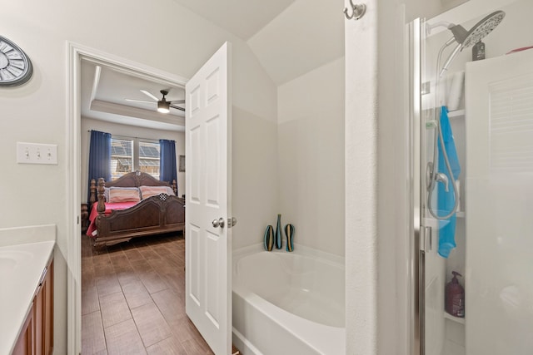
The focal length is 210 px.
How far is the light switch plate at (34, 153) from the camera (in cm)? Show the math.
Opposite edges: (16, 152), (57, 154)
Actual size: about 25.0 cm
Size in the image = sqrt((57 - 16)^2 + (154 - 152)^2) = 41 px
Distance = focal length * actual size / size in the image = 210 * 25.0 / 41 = 128.0 cm
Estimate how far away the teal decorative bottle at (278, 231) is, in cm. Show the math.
Opposite edges: (278, 213), (278, 249)
Actual size: about 39.1 cm
Size in the image = 249 - 213 = 36 px
Distance = focal length * actual size / size in the image = 210 * 39.1 / 36 = 228.1 cm
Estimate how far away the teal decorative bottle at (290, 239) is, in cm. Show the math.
Opposite edges: (289, 223), (289, 252)
Actual size: about 30.6 cm
Size in the image = 252 - 223 = 29 px
Distance = focal length * actual size / size in the image = 210 * 30.6 / 29 = 221.6 cm
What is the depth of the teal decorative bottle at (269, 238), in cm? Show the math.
Opposite edges: (268, 224), (268, 251)
Actual size: about 28.6 cm
Size in the image = 251 - 224 = 27 px
Distance = focal length * actual size / size in the image = 210 * 28.6 / 27 = 222.4 cm
